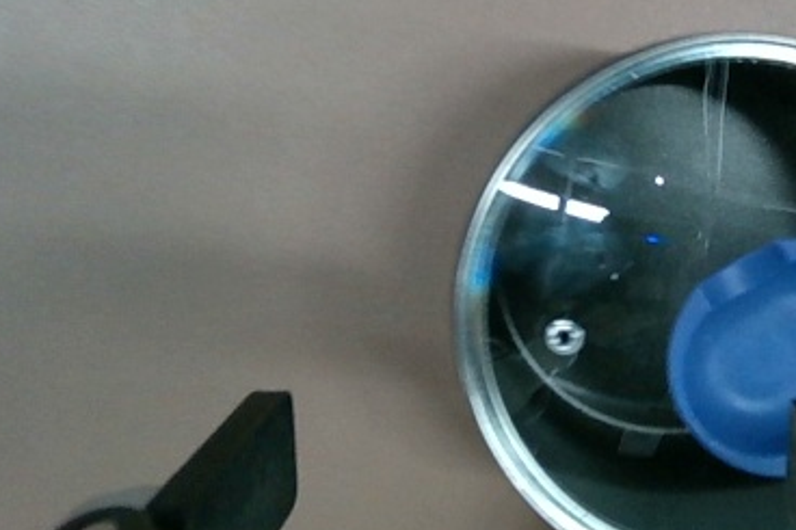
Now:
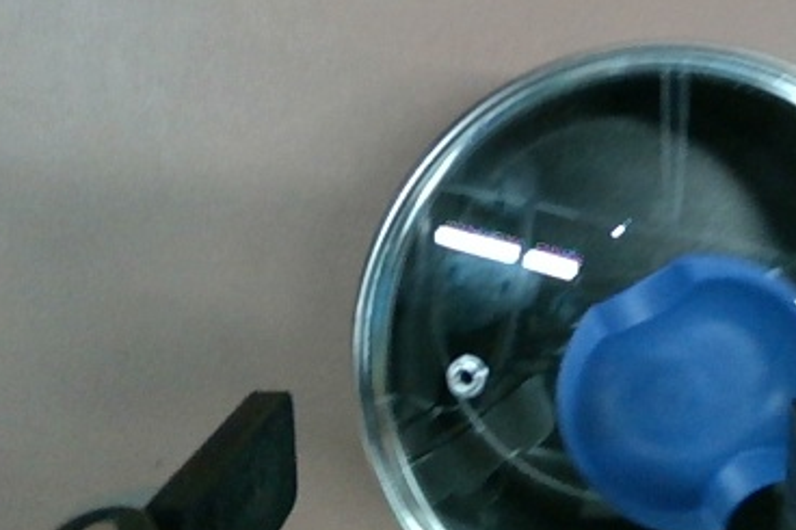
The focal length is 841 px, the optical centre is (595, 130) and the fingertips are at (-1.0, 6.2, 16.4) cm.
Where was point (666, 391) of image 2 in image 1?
[759, 353]
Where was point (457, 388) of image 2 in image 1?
[555, 347]
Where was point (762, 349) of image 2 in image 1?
out of view
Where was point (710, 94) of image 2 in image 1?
[762, 69]
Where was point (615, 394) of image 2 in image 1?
[717, 358]
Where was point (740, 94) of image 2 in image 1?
[792, 74]
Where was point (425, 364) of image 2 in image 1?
[522, 324]
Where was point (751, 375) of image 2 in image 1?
out of view
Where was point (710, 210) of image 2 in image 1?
[747, 169]
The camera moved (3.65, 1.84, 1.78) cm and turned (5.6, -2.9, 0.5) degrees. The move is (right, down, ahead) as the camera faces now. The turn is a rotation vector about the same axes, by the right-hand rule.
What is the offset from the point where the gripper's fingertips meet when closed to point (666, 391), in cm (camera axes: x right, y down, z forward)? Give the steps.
Same point in image 1: (759, 353)
Lens distortion: small
With the camera's turn undone = (759, 353) rotated by (-5.6, 2.9, -0.5) degrees = (812, 445)
Shift in x = 812 - 666 = 146 px
Pixels from centre = 812 - 595 = 217 px
Depth = (focal length · move right - pixels from centre · move ahead) / shift = (841 · 3.65 - 217 · 1.78) / 146 = (3069.65 - 386.26) / 146 = 2683.39 / 146 = 18.4 cm
Right of the camera = (x - centre x) · depth / focal length = (666 - 595) · 18.4 / 841 = 1.6 cm
Down from the camera = (y - centre y) · depth / focal length = (391 - 130) · 18.4 / 841 = 5.7 cm
From the fingertips = (right, down, depth) - fingertips = (1.6, 5.7, 18.4) - (-1.0, 6.2, 16.4) = (2.6, -0.5, 2.0) cm
Is that point where the fingertips would close? no
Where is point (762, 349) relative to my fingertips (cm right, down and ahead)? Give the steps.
Same point in image 1: out of view, so can't triangulate
Estimated depth ≈ 18.4 cm
Right of the camera = (x - centre x) · depth / focal length = (762 - 595) · 18.4 / 841 = 3.7 cm
Down from the camera = (y - centre y) · depth / focal length = (349 - 130) · 18.4 / 841 = 4.8 cm
From the fingertips = (right, down, depth) - fingertips = (3.7, 4.8, 18.4) - (-1.0, 6.2, 16.4) = (4.7, -1.4, 2.0) cm
Is that point where the fingertips would close? no
